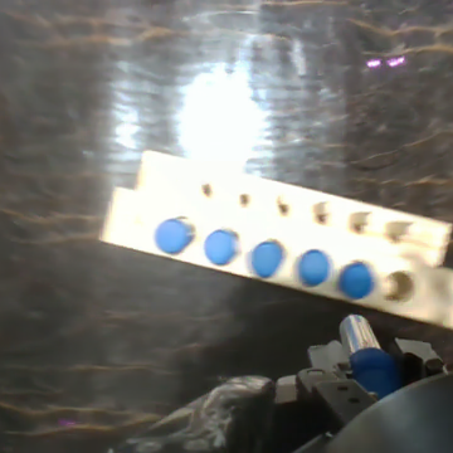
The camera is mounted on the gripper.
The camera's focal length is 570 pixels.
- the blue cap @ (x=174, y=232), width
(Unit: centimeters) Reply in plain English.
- Around 2.1 cm, I'd say.
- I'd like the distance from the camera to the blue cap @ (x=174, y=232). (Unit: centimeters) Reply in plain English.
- About 32.0 cm from the camera.
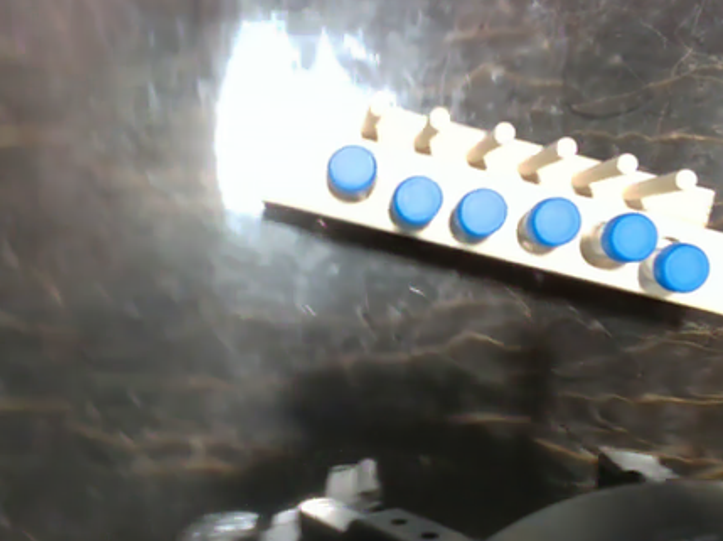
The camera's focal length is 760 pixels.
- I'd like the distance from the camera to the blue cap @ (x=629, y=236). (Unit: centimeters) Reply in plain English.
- About 31.3 cm from the camera.
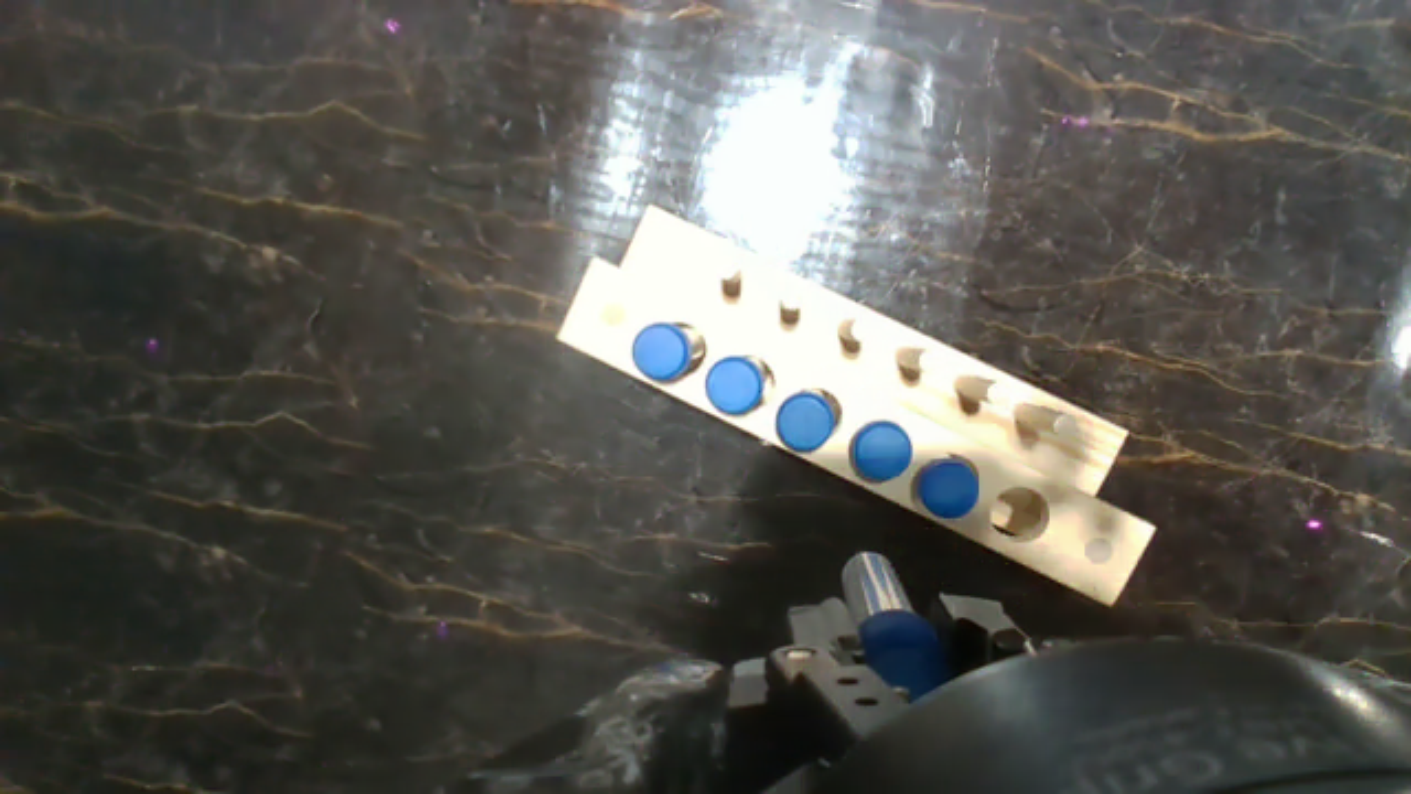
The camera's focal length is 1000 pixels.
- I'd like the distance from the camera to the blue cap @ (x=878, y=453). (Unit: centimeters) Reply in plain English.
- About 35.6 cm from the camera.
